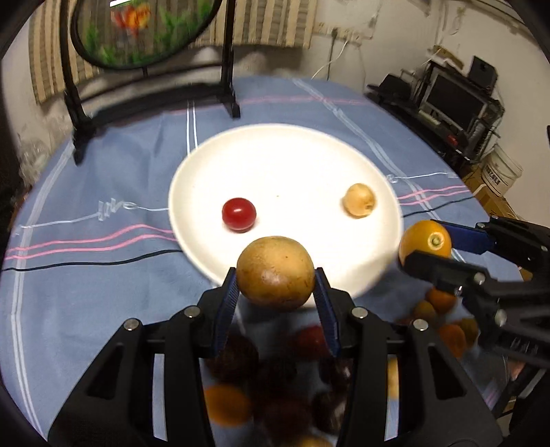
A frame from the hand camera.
Does sliding the tan round fruit @ <275, 272> across to the glossy red round fruit @ <237, 211> bring it closer to the camera or take it farther from the camera?
Answer:
farther
Does the width of the tan round fruit @ <275, 272> exceed 3 inches? Answer yes or no.
Answer:
no
Would you say the glossy red round fruit @ <237, 211> is wider than 0.8 inches? Answer yes or no.
Answer:
yes
From the camera's point of view, does the tan round fruit @ <275, 272> need to move closer or farther to get to the white plate @ <295, 173>?
Answer:
farther
